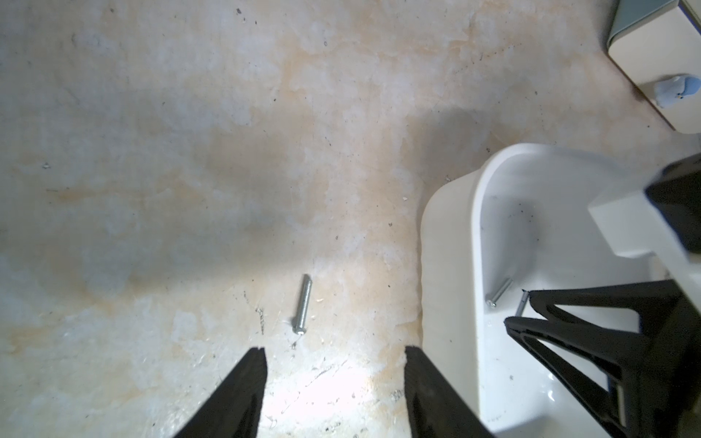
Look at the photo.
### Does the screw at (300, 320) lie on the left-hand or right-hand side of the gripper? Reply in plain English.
Left for the screw at (300, 320).

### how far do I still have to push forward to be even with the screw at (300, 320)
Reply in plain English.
Still 5.5 centimetres.

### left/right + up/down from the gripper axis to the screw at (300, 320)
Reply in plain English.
It's 2.8 centimetres left and 4.2 centimetres down.

